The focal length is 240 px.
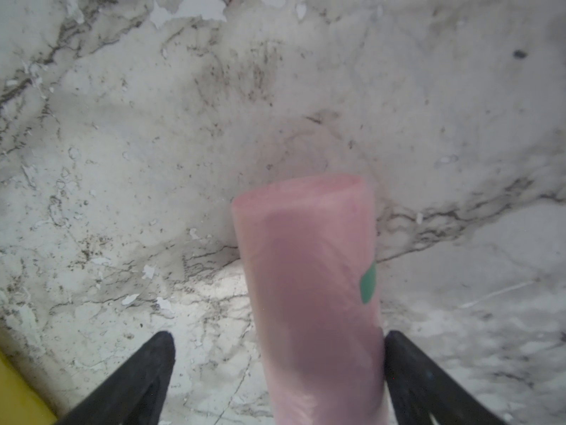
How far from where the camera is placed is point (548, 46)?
0.09 meters

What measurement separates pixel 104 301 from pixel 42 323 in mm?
50

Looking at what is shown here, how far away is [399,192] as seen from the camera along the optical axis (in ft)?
0.36

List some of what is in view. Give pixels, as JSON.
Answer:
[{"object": "pink roll", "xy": [312, 287]}]

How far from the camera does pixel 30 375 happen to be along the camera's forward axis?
15.3 centimetres

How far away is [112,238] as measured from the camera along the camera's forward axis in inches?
4.89

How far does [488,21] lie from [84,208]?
7.69 inches

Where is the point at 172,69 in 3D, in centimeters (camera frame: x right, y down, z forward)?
(-4.9, -5.9, 10.2)

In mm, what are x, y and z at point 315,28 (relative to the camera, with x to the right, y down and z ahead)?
(13, -68, 96)

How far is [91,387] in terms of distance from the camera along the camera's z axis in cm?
15.2

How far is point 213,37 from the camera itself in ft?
0.32

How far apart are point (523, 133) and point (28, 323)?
278mm

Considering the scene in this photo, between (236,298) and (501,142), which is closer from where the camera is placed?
(501,142)

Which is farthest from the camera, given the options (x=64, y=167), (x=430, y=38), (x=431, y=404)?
(x=64, y=167)

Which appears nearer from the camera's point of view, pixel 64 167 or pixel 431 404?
pixel 431 404

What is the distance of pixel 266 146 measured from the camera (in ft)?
0.35

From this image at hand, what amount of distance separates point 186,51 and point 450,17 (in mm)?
104

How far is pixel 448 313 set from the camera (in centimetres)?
12.0
